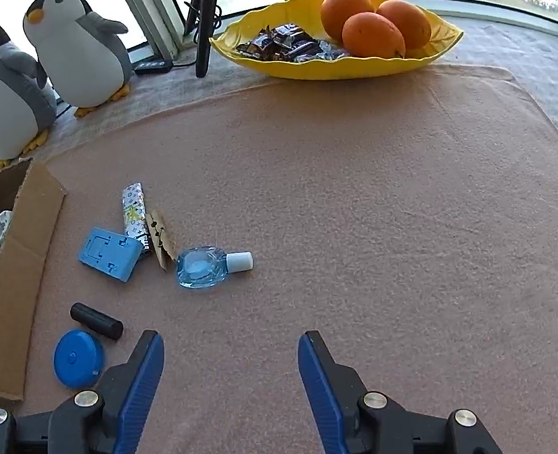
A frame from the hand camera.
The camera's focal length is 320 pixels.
- Which is the more distant of the spot at column 439, row 43 and the spot at column 460, row 307?
A: the spot at column 460, row 307 B: the spot at column 439, row 43
- B
- What is the depth value of the spot at column 382, row 25?
A: 14.4 centimetres B: 55.7 centimetres C: 28.4 centimetres
- C
- How far away does the spot at column 304, row 119 sit from the point where this was shot?
A: 60.8 centimetres B: 30.7 centimetres
- B
- From the spot at column 195, row 364, how far is the spot at column 460, row 307?
A: 18.9 centimetres B: 12.4 centimetres
- A
- Which of the spot at column 257, row 388 and the spot at column 136, row 335 is the camera farther from?
A: the spot at column 136, row 335 B: the spot at column 257, row 388
- A
